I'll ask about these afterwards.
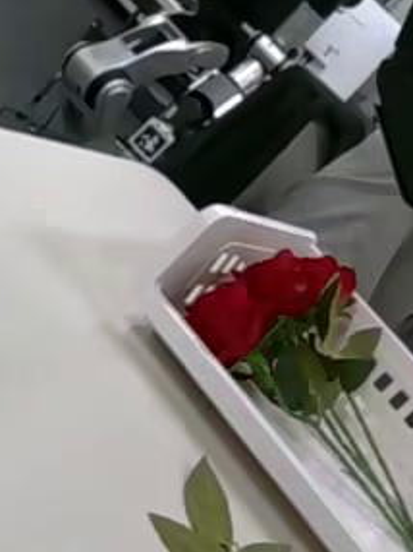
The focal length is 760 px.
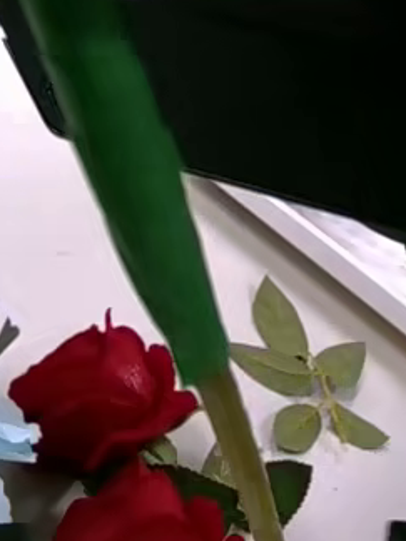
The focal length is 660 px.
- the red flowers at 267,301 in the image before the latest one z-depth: 66.5 cm
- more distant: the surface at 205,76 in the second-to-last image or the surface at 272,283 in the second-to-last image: The surface at 205,76 in the second-to-last image
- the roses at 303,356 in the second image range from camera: 46.4 cm
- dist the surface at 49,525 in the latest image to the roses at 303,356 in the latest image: 22.1 cm
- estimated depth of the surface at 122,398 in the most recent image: 29.0 cm
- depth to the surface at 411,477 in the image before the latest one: 76.4 cm
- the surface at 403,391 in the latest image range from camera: 49.0 cm
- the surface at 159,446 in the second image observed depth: 28.9 cm
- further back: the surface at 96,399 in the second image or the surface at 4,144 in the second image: The surface at 4,144 in the second image
